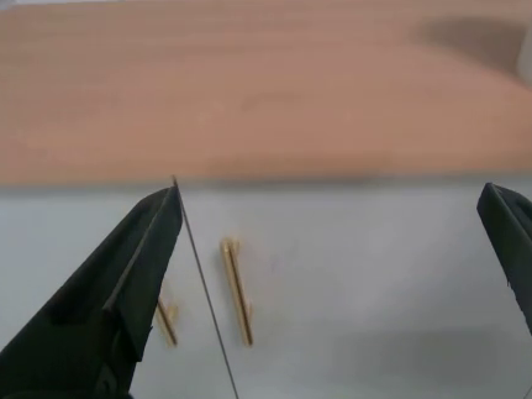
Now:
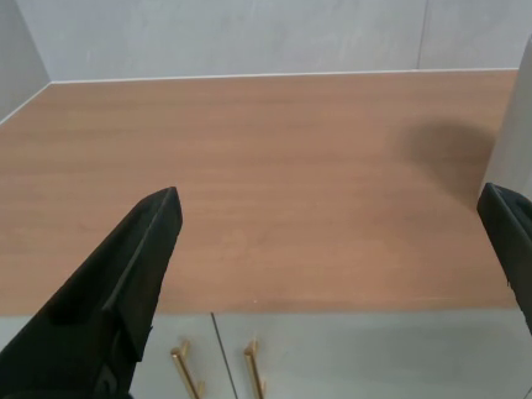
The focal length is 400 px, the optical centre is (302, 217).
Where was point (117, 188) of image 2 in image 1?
[72, 71]
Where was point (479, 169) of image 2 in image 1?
[512, 48]
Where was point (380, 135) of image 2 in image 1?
[390, 27]
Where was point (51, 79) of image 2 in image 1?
out of view
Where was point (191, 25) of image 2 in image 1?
out of view
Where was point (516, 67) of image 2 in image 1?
out of view
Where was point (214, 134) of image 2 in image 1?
[194, 30]
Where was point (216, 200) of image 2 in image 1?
[190, 77]
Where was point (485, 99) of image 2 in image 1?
[510, 3]
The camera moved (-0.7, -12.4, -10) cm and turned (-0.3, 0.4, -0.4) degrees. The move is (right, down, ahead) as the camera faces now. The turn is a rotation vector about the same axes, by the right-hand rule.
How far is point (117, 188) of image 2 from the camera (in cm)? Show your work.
Same point in image 1: (72, 71)
Lens distortion: small
Corrected for the turn = (72, 71) rotated by (0.3, -0.4, 0.4) degrees = (69, 66)
Parallax in y = 66 - 188 = -122 px
Pixels from centre = 66 - 217 = -151 px
Depth = (focal length * move down - pixels from centre * move ahead) / parallax = (400 * (-12.4) - (-151) * (-10)) / (-122) = (-4960 - 1510) / (-122) = -6470 / (-122) = 53.0 cm
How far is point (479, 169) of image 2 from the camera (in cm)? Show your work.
Same point in image 1: (512, 48)
Lens distortion: small
Corrected for the turn = (512, 48) rotated by (0.3, -0.4, 0.4) degrees = (510, 48)
Parallax in y = 48 - 169 = -121 px
Pixels from centre = 48 - 217 = -169 px
Depth = (focal length * move down - pixels from centre * move ahead) / parallax = (400 * (-12.4) - (-169) * (-10)) / (-121) = (-4960 - 1690) / (-121) = -6650 / (-121) = 55.0 cm
